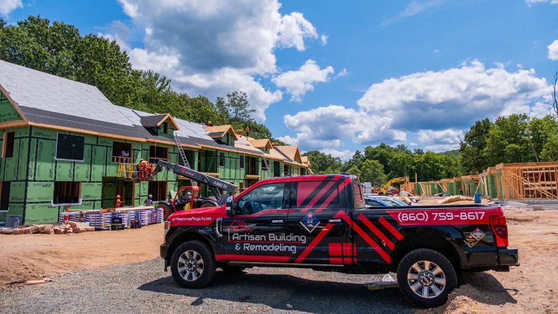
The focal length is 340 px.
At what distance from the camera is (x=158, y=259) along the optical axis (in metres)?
9.74

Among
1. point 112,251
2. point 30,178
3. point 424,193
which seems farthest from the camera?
point 424,193

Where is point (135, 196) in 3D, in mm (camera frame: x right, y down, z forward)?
(-9923, 2698, 23219)

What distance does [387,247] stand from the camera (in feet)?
18.2

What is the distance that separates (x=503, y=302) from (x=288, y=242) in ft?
11.8

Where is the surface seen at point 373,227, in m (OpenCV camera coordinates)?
(1.58, 1.18, 5.62)

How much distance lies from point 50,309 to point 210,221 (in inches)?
114

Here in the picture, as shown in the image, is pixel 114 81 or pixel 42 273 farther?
pixel 114 81

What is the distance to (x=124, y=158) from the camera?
22375mm

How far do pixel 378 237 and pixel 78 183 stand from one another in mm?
19844

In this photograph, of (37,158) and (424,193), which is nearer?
(37,158)

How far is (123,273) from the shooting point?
314 inches

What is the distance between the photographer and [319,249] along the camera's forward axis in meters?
5.84

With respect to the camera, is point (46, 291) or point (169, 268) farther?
point (169, 268)

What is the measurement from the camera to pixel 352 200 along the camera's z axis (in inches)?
234

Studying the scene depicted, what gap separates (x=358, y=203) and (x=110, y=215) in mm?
16068

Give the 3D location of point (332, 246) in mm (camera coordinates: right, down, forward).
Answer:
(923, 1540, 5762)

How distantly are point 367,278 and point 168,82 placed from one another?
59358 millimetres

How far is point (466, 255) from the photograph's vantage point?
520 cm

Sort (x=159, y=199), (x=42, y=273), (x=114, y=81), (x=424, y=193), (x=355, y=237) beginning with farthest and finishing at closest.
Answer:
(x=424, y=193) → (x=114, y=81) → (x=159, y=199) → (x=42, y=273) → (x=355, y=237)

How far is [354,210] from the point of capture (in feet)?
19.1

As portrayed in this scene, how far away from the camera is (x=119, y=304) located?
5.70 meters

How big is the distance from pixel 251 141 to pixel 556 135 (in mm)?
40376
